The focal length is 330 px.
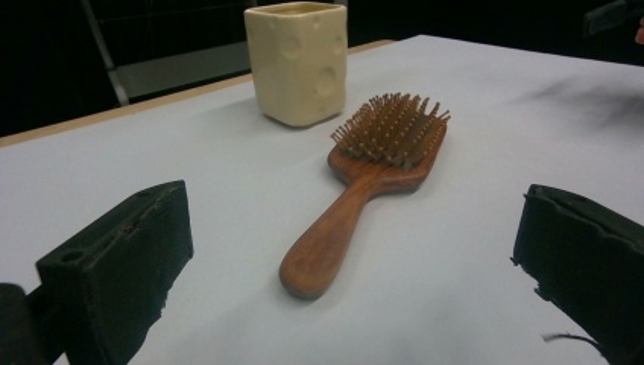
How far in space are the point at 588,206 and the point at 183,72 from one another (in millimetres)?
1912

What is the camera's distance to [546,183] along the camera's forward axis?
10.22 inches

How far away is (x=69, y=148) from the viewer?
33.9 cm

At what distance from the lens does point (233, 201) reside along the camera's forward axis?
0.838ft

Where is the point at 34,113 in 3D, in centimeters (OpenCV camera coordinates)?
(-123.8, -29.9, 140.6)

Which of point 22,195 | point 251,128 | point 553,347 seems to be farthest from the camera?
point 251,128

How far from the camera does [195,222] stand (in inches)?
9.31

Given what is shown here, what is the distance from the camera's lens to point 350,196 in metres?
0.23

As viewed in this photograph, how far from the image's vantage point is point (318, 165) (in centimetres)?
29.6

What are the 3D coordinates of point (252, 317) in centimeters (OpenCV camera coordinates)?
(-3.6, 7.1, 17.3)

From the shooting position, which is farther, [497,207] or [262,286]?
[497,207]

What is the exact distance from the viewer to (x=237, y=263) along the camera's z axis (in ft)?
0.67

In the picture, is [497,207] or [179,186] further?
[497,207]

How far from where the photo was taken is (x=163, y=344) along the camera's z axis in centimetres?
16.2

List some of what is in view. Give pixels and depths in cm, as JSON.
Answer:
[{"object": "hairbrush", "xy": [357, 189], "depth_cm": 23.4}, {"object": "cup", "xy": [298, 61], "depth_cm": 30.9}]

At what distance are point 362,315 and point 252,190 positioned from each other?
0.14 meters

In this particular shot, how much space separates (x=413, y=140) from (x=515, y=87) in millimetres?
262

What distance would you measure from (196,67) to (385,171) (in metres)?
1.76
